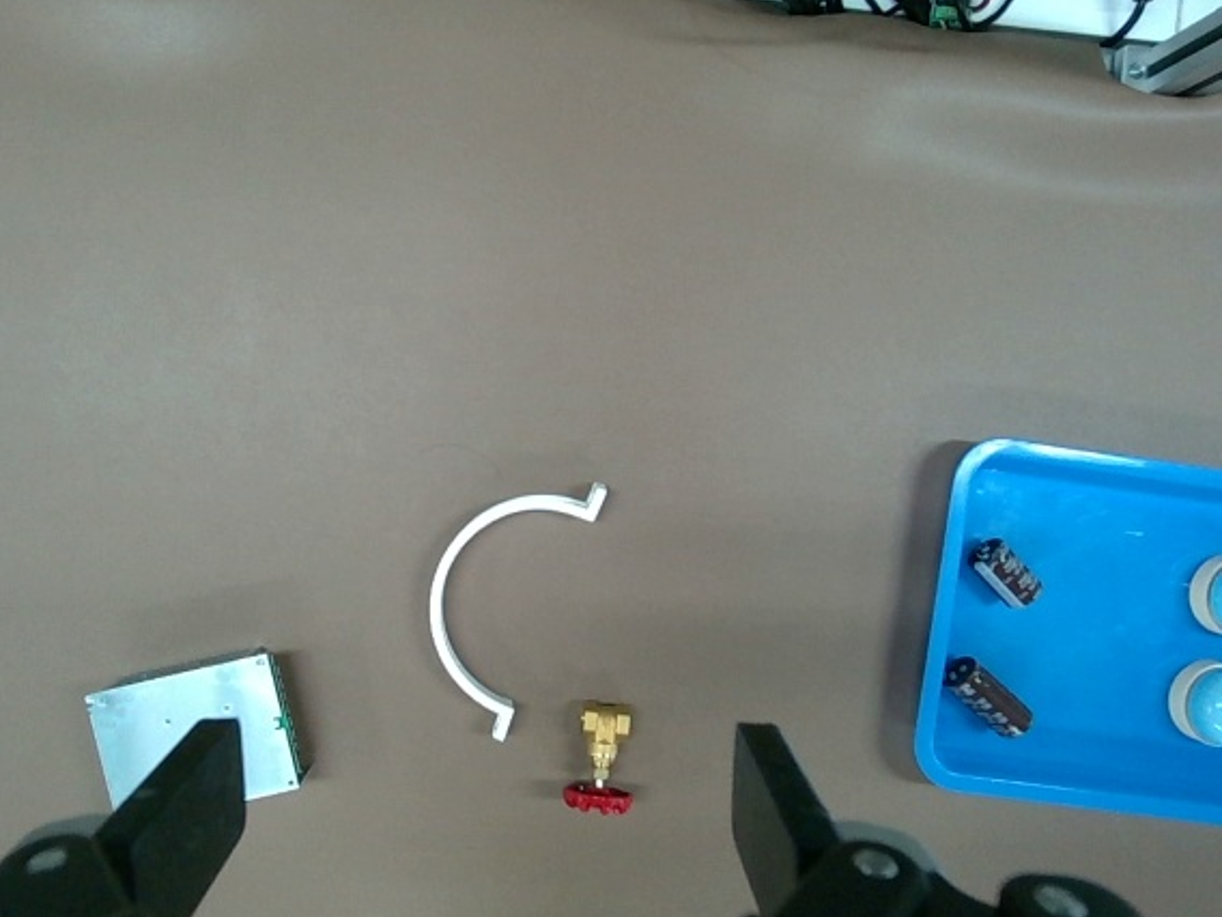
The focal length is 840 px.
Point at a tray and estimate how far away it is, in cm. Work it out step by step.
Pixel: (1115, 530)
Opposite edges: (1065, 804), (1108, 454)
Apparent size = √((1108 − 1065)² + (804 − 454)²) = 353 px
True size ≈ 26.2 cm
Depth = focal length × true size ÷ apparent size = 840 × 26.2 ÷ 353 = 62.3 cm
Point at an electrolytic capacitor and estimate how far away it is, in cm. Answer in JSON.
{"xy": [971, 681], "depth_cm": 61.1}
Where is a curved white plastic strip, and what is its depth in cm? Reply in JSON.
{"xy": [541, 502], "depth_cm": 60.2}
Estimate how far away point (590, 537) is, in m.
0.63
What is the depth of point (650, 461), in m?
0.63
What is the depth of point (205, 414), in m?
0.61
